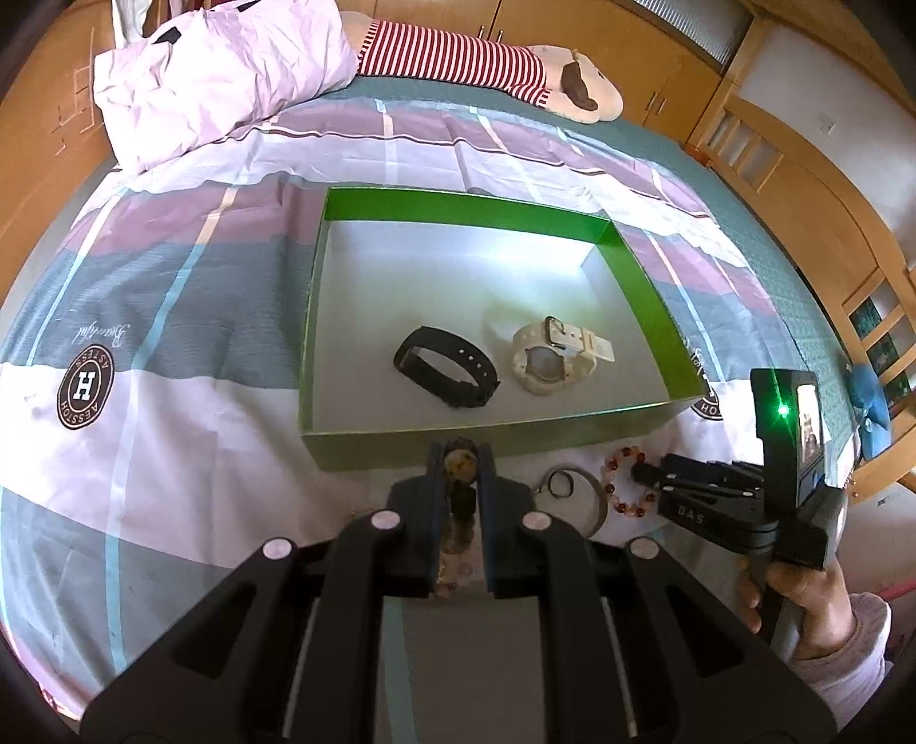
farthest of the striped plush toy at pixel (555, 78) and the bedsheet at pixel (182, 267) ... the striped plush toy
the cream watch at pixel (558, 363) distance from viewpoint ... 11 inches
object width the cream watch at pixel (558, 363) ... 3 inches
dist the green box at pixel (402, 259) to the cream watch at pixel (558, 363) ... 7 inches
